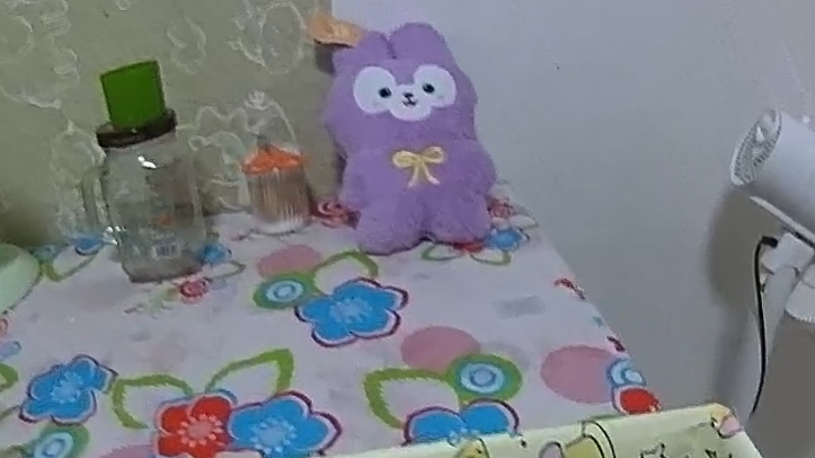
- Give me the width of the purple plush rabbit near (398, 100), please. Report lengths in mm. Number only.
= 119
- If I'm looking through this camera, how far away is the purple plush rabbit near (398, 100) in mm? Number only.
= 584
